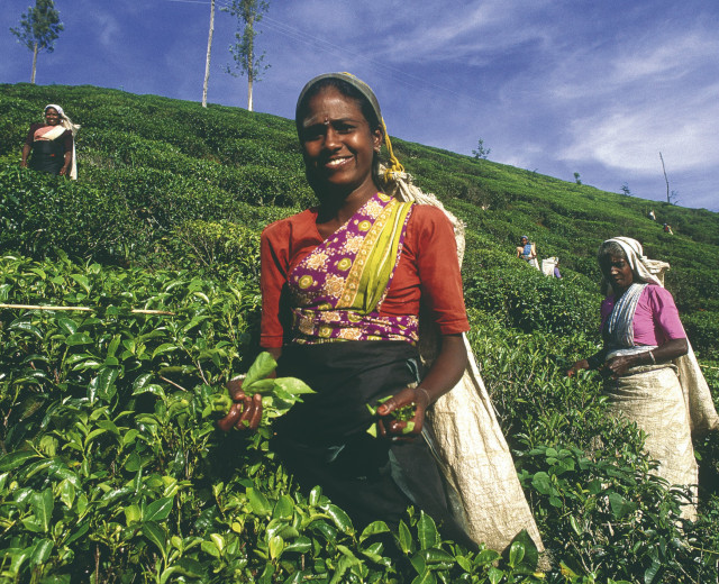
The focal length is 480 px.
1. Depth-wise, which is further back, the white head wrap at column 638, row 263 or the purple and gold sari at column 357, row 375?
The white head wrap.
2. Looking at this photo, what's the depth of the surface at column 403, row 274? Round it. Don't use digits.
One hundred fourteen centimetres.
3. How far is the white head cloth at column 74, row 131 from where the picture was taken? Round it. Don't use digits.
Four hundred sixty-nine centimetres.
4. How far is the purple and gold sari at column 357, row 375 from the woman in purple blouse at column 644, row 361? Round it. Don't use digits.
One hundred sixty-two centimetres.
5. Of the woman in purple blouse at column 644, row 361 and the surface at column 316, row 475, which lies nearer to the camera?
The surface at column 316, row 475.
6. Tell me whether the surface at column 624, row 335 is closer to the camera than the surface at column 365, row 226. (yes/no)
No.
